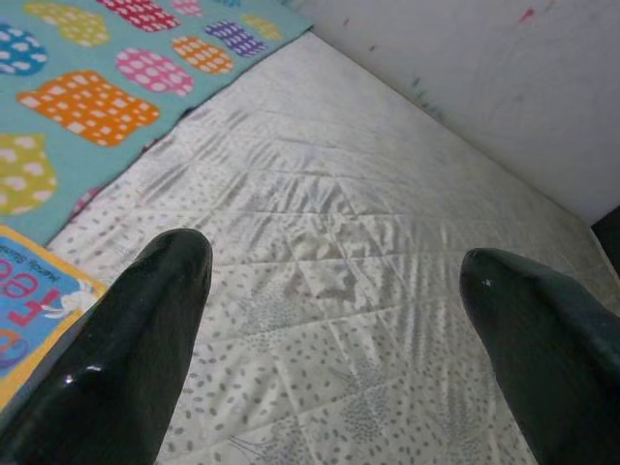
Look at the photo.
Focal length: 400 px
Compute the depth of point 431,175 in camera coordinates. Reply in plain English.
The image puts point 431,175 at a depth of 1033 mm.
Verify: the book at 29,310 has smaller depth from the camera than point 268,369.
yes
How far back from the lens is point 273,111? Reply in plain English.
From the viewpoint of this photo, point 273,111 is 825 mm away.
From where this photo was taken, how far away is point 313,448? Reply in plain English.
The camera sees point 313,448 at a depth of 408 mm.
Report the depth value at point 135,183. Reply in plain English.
The image puts point 135,183 at a depth of 515 mm.
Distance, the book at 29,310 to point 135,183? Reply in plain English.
A string stretched from the book at 29,310 to point 135,183 would measure 212 mm.
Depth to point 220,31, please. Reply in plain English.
Point 220,31 is at a depth of 934 mm.
